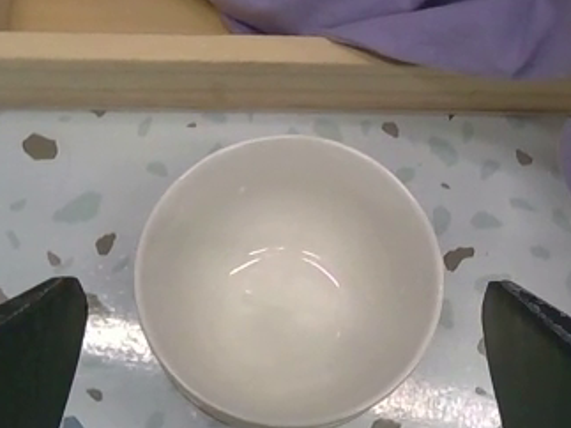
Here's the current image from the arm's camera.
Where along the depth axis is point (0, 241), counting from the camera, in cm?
34.6 cm
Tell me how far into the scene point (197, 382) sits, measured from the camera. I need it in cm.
25.7 cm
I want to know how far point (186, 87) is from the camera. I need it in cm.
35.5 cm
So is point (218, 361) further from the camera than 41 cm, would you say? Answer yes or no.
no
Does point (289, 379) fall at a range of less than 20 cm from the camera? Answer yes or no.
no
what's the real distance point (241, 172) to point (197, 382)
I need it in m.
0.087 m
